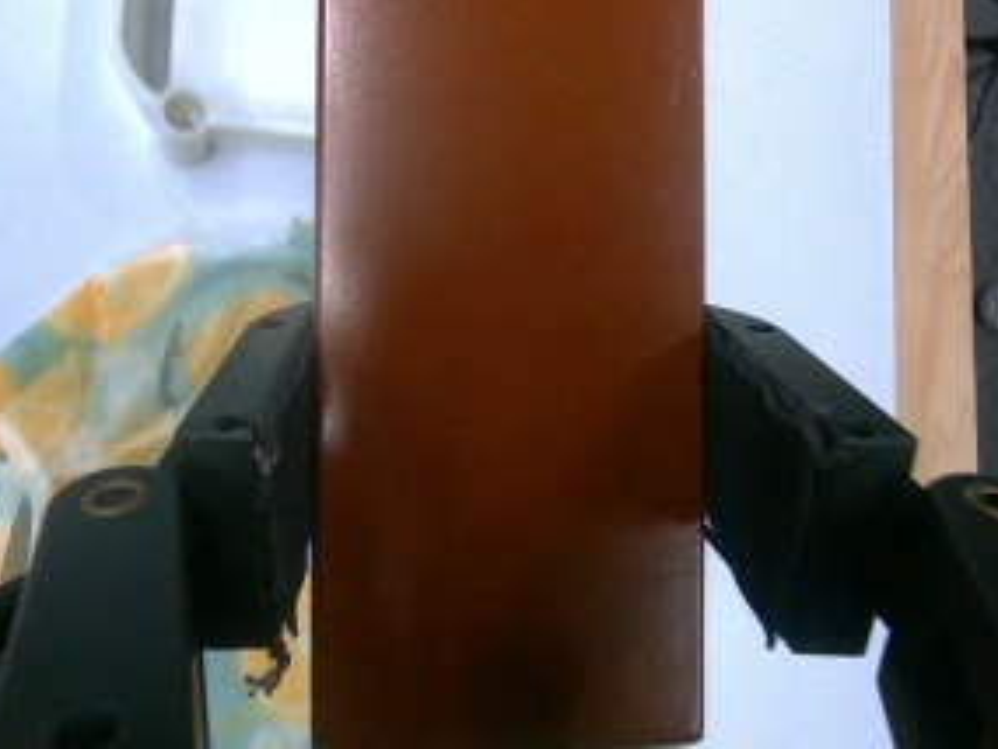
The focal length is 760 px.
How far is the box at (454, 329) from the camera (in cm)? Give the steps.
True size: about 4.5 cm
Edge pixels: (320, 329), (702, 329)
Size in pixels = 702 - 320 = 382 px
Depth = focal length * true size / size in pixels = 760 * 4.5 / 382 = 9.0 cm
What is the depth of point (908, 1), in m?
0.41
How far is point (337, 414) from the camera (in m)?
0.09
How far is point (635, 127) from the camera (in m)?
0.09
